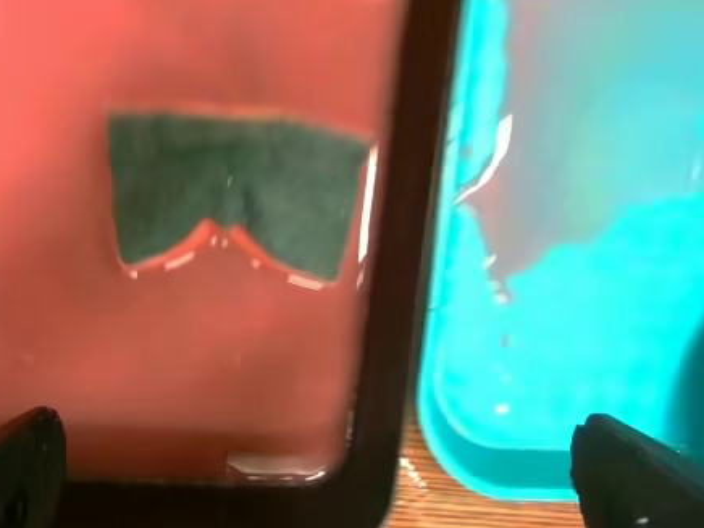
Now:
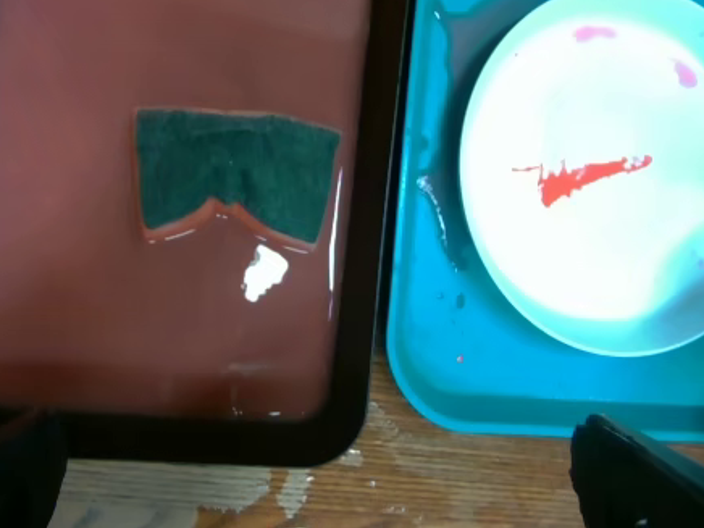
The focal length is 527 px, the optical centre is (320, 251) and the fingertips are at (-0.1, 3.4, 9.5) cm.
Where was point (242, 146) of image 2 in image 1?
[244, 161]
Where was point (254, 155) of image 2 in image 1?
[259, 171]
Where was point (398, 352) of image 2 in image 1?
[429, 400]
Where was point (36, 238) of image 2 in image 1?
out of view
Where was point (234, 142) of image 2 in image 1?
[234, 156]
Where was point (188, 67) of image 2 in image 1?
[176, 51]
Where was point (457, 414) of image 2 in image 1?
[497, 476]
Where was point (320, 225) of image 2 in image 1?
[342, 254]
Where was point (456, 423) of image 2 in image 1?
[496, 489]
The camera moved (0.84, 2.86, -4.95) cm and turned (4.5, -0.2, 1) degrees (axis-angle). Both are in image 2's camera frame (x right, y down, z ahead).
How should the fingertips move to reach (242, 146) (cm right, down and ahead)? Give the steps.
Match in image 1: (244, 161)
Lens distortion: small
Corrected for the turn = (244, 161) rotated by (-4.5, 0.2, -1) degrees = (245, 204)
Shift in y = 204 - 146 = 58 px
Pixels from centre = 204 - 251 = -47 px
Depth = (focal length · move down - pixels from centre · move ahead) / shift = (527 · 2.86 - (-47) · (-4.95)) / 58 = (1507.22 - 232.65) / 58 = 1274.57 / 58 = 22.0 cm
Right of the camera = (x - centre x) · depth / focal length = (242 - 320) · 22.0 / 527 = -3.3 cm
Down from the camera = (y - centre y) · depth / focal length = (146 - 251) · 22.0 / 527 = -4.4 cm
Offset = (right, down, depth) - fingertips = (-3.3, -4.4, 22.0) - (-0.1, 3.4, 9.5) = (-3.2, -7.8, 12.5) cm
Between the fingers? no
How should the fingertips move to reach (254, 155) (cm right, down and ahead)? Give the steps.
Match in image 1: (259, 171)
Lens distortion: small
Corrected for the turn = (259, 171) rotated by (-4.5, 0.2, -1) degrees = (260, 214)
Shift in y = 214 - 155 = 59 px
Pixels from centre = 214 - 251 = -37 px
Depth = (focal length · move down - pixels from centre · move ahead) / shift = (527 · 2.86 - (-37) · (-4.95)) / 59 = (1507.22 - 183.15) / 59 = 1324.07 / 59 = 22.4 cm
Right of the camera = (x - centre x) · depth / focal length = (254 - 320) · 22.4 / 527 = -2.8 cm
Down from the camera = (y - centre y) · depth / focal length = (155 - 251) · 22.4 / 527 = -4.1 cm
Offset = (right, down, depth) - fingertips = (-2.8, -4.1, 22.4) - (-0.1, 3.4, 9.5) = (-2.7, -7.5, 12.9) cm
Between the fingers? no
